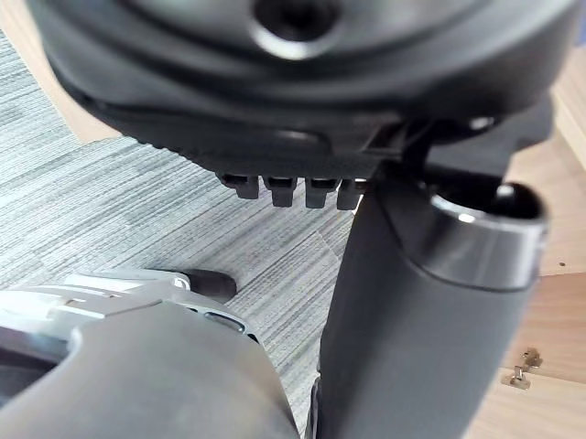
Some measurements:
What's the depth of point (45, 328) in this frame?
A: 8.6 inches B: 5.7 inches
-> B
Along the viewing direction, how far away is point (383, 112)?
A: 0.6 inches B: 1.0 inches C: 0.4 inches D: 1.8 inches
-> D
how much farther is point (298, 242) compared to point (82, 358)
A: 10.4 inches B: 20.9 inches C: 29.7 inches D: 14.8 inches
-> B
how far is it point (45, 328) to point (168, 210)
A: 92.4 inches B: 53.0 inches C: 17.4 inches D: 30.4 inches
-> C
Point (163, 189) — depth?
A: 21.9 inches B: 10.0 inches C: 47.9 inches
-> A
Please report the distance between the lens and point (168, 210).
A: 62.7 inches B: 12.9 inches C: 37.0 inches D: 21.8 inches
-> D
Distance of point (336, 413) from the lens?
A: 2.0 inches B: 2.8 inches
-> B
